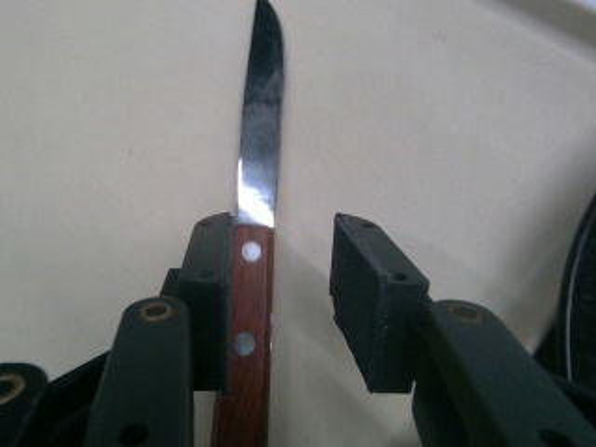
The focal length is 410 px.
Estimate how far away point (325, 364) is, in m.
0.123
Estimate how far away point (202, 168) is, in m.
0.151
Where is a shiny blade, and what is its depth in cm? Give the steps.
Location: (261, 129)
Edge pixels: (242, 112), (279, 114)
Size in pixels = √((279 - 242)² + (114 - 112)²) = 37 px
True size ≈ 1.4 cm
Depth = focal length · true size / size in pixels = 410 · 1.4 / 37 = 15.5 cm
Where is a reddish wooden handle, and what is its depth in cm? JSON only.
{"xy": [244, 405], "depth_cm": 9.6}
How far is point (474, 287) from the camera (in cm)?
12.5
